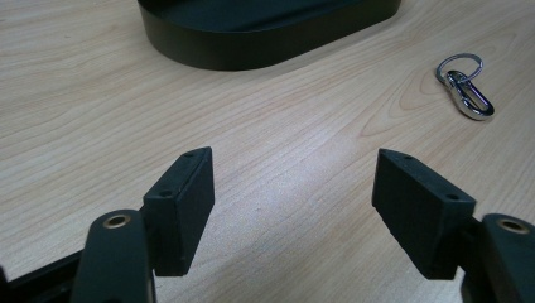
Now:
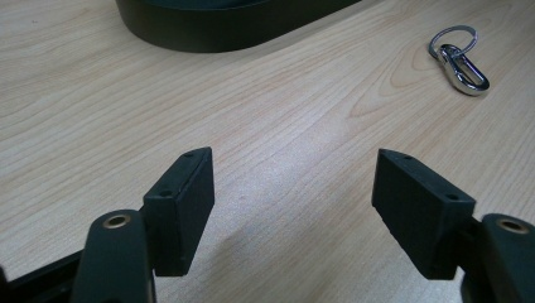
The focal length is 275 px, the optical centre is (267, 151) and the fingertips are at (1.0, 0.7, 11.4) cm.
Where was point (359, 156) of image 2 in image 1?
[369, 174]
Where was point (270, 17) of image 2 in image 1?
[286, 39]
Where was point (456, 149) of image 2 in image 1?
[462, 171]
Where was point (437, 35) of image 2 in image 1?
[444, 62]
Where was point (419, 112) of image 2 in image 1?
[427, 134]
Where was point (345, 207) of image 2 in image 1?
[355, 222]
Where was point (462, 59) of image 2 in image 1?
[468, 85]
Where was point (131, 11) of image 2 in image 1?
[155, 30]
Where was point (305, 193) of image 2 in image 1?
[318, 207]
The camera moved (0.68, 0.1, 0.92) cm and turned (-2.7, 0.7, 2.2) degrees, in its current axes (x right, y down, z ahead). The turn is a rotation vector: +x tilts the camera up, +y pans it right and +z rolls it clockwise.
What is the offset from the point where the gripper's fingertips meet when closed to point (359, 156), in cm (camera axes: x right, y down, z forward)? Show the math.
Same point in image 1: (369, 174)
Lens distortion: small
Without the rotation = (369, 174) rotated by (2.7, -0.7, -2.2) degrees = (366, 157)
Parallax in x = 366 - 359 = 7 px, too small to triangulate
Depth: about 14.8 cm
Right of the camera = (x - centre x) * depth / focal length = (359 - 267) * 14.8 / 275 = 5.0 cm
Down from the camera = (y - centre y) * depth / focal length = (156 - 151) * 14.8 / 275 = 0.3 cm
Offset = (right, down, depth) - fingertips = (5.0, 0.3, 14.8) - (1.0, 0.7, 11.4) = (4.0, -0.4, 3.4) cm
Would the fingertips close on that exact spot? no
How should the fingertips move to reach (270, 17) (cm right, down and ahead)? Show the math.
Same point in image 1: (286, 39)
Lens distortion: small
Without the rotation = (286, 39) rotated by (2.7, -0.7, -2.2) degrees = (278, 23)
Parallax in x = 278 - 270 = 8 px, too small to triangulate
Depth: about 19.9 cm
Right of the camera = (x - centre x) * depth / focal length = (270 - 267) * 19.9 / 275 = 0.2 cm
Down from the camera = (y - centre y) * depth / focal length = (17 - 151) * 19.9 / 275 = -9.7 cm
Offset = (right, down, depth) - fingertips = (0.2, -9.7, 19.9) - (1.0, 0.7, 11.4) = (-0.8, -10.4, 8.5) cm
Would the fingertips close on that exact spot? no
